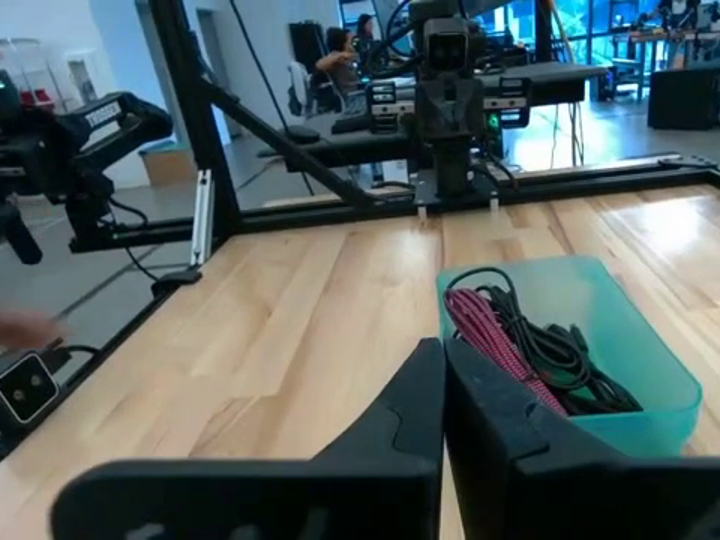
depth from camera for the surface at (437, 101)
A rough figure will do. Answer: 51 centimetres
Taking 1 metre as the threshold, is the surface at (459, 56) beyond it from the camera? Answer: No
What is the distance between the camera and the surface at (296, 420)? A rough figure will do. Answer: 36 centimetres
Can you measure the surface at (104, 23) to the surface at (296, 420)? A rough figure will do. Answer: 565 centimetres
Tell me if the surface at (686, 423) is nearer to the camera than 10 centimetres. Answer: No
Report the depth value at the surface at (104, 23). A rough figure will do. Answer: 484 centimetres
